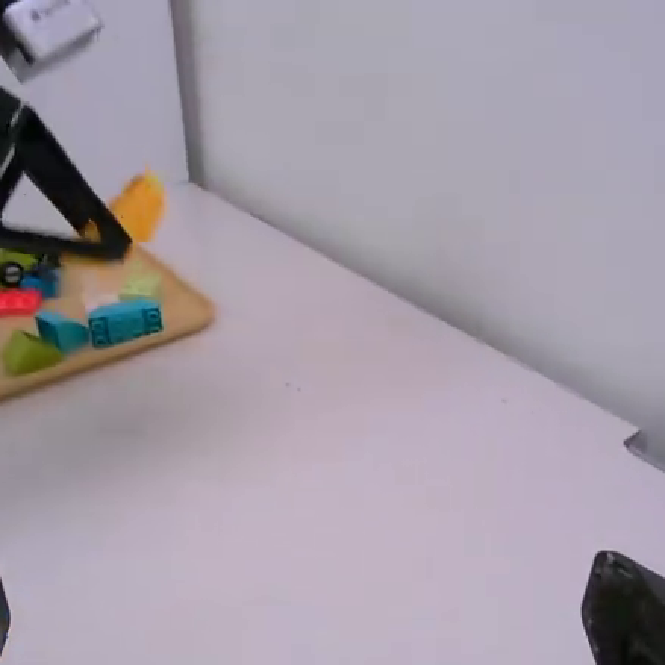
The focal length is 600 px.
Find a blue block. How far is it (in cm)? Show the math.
Location: (124, 321)
Edges: (90, 330), (159, 312)
Size in the image = √((159 − 90)² + (330 − 312)²) = 71 px
True size ≈ 6.1 cm
Distance from the camera = focal length × true size / size in the image = 600 × 6.1 / 71 = 51.5 cm
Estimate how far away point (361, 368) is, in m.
0.507
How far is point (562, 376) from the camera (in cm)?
51.6
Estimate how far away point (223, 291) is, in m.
0.621
